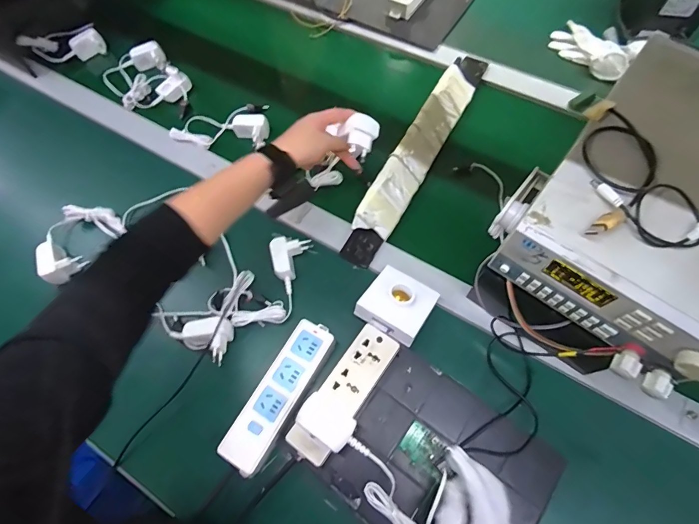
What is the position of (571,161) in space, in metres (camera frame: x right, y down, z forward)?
(0.230, -0.104, 0.400)

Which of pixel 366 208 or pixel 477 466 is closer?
pixel 477 466

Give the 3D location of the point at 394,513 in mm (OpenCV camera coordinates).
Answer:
(49, 273, 419)

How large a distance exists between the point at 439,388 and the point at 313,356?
0.544 ft

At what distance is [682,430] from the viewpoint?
471mm

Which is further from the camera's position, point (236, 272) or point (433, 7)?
point (433, 7)

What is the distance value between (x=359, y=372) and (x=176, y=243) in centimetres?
26.0

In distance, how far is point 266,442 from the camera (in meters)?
0.464

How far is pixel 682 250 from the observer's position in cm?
35.7

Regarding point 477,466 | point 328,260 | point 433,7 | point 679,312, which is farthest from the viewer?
point 433,7

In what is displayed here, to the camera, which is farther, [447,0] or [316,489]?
[447,0]

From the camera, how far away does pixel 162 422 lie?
50.2cm

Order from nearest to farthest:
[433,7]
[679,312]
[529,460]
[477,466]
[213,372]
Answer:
[679,312] → [477,466] → [529,460] → [213,372] → [433,7]

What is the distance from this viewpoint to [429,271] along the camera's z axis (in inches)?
23.64

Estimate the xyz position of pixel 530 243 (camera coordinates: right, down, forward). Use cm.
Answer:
(17.7, -1.8, 37.6)

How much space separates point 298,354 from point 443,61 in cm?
62.8

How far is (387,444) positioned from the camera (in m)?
0.465

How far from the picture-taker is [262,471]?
0.477m

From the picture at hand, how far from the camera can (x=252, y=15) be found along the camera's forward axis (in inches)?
40.11

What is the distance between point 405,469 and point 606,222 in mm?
345

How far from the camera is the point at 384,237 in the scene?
59.8 cm

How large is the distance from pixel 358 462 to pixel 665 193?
450 mm

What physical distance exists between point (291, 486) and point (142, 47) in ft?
2.706
